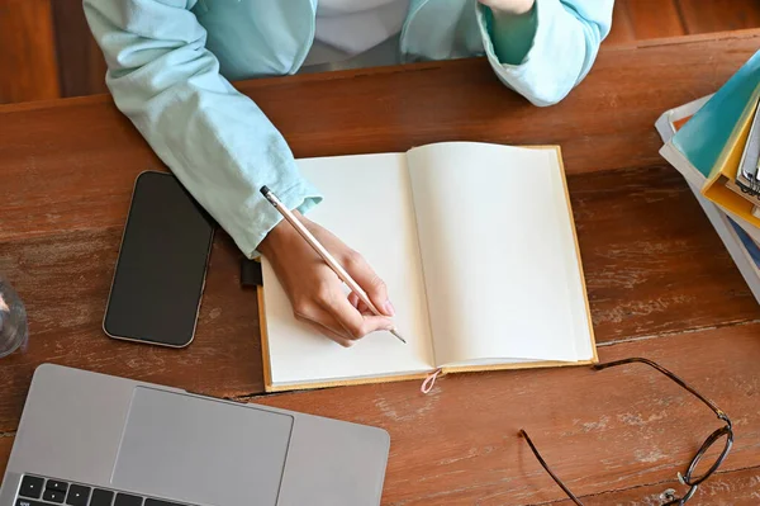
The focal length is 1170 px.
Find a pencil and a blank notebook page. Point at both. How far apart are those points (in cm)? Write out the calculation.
Pencil: at (324, 254), depth ≈ 97.3 cm
Blank notebook page: at (386, 250), depth ≈ 103.4 cm
Offset across the image ≈ 5.2 cm
Depth offset = 103.4 - 97.3 = 6.1 cm
Distance = √(offset across the image² + depth offset²) = √(5.2² + 6.1²) = 8.0 cm
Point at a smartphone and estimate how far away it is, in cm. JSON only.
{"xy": [160, 265], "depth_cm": 101.2}
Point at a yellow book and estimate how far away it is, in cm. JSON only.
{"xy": [443, 266], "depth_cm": 102.1}
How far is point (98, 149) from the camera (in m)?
1.046
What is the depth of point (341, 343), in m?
1.002
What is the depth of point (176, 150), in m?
1.033
